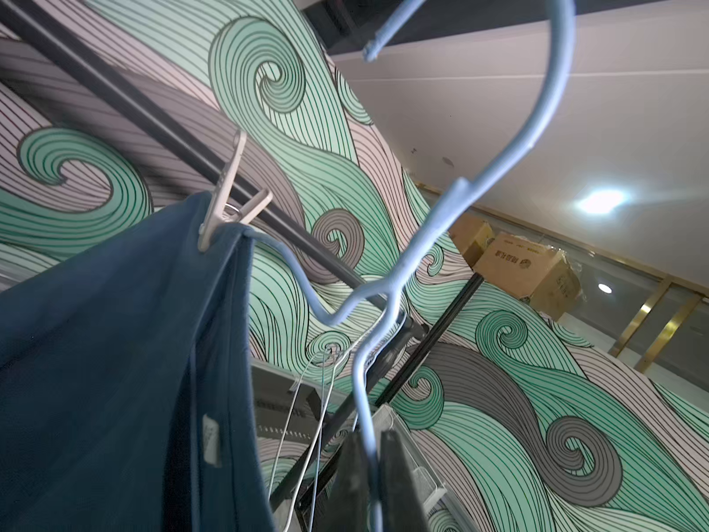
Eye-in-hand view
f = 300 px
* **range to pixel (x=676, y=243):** 1666 mm
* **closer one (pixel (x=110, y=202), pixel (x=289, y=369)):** Pixel (x=110, y=202)
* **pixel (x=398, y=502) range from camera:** 63 mm
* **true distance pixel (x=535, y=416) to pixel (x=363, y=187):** 693 mm
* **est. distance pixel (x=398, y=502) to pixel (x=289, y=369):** 764 mm
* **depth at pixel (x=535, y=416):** 738 mm
